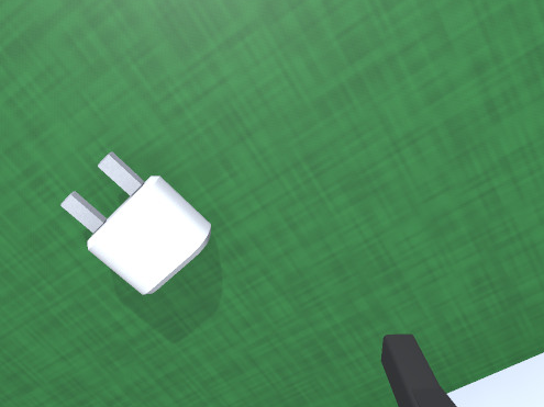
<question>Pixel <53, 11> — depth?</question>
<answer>Approximately 15 cm.</answer>
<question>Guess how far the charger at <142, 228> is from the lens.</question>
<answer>Around 15 cm.</answer>
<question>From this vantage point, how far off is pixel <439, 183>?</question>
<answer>Somewhere near 17 cm.</answer>
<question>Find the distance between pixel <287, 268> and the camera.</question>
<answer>Pixel <287, 268> sits about 18 cm away.</answer>
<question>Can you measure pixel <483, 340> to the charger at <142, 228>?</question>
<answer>Around 16 cm.</answer>
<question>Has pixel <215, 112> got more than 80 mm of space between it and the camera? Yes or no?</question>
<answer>yes</answer>
